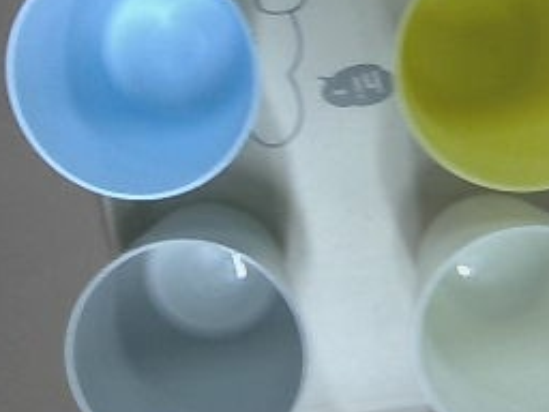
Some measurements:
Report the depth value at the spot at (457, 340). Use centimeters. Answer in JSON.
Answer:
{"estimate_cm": 37.0}
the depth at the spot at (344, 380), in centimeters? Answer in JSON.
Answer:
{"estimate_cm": 41.7}
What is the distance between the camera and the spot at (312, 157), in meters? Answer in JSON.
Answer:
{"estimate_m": 0.388}
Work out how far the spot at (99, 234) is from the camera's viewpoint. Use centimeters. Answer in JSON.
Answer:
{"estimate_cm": 40.6}
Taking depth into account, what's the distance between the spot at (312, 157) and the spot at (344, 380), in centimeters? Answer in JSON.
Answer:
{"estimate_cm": 9.5}
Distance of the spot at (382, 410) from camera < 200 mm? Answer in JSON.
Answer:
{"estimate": false}
